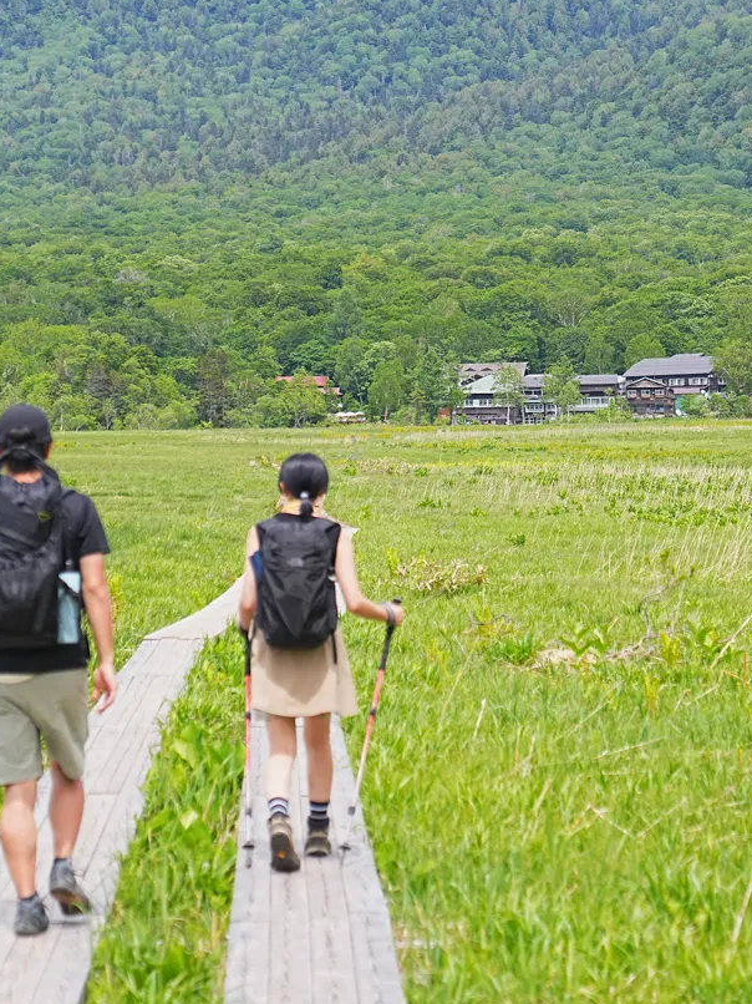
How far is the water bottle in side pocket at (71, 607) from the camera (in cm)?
709.4
